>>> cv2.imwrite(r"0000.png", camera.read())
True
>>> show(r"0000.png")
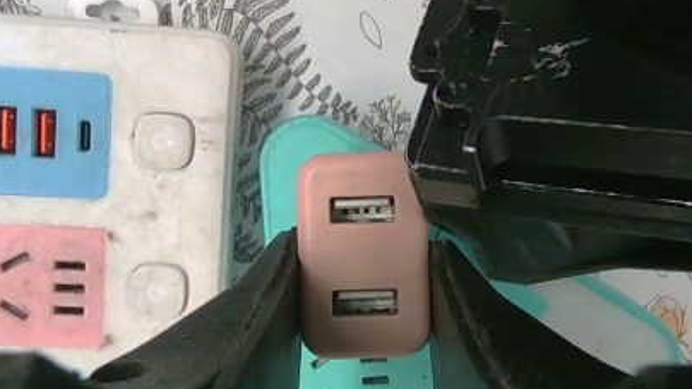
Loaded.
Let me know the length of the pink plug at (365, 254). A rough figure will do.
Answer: Roughly 39 millimetres
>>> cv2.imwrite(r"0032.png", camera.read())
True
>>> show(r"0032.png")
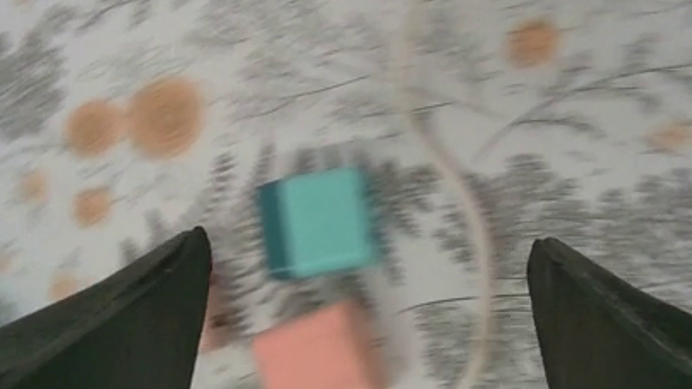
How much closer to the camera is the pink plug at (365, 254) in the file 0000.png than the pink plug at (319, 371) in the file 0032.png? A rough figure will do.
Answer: 130 millimetres
